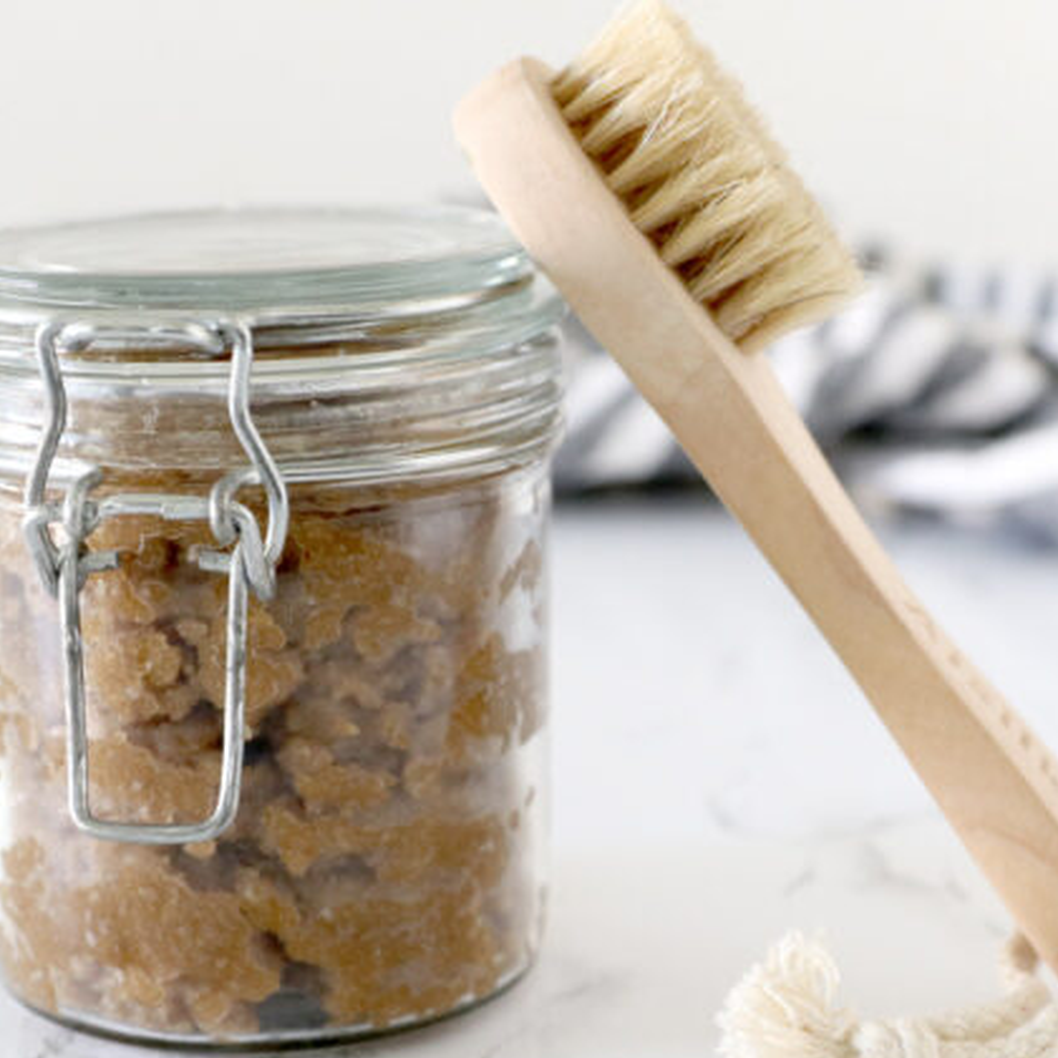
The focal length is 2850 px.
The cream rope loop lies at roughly 39 centimetres from the camera.
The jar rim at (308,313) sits 38 centimetres from the camera.
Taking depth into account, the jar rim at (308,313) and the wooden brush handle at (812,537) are 8 centimetres apart.
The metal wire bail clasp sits 38 centimetres from the camera.
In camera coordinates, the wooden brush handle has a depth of 40 centimetres.
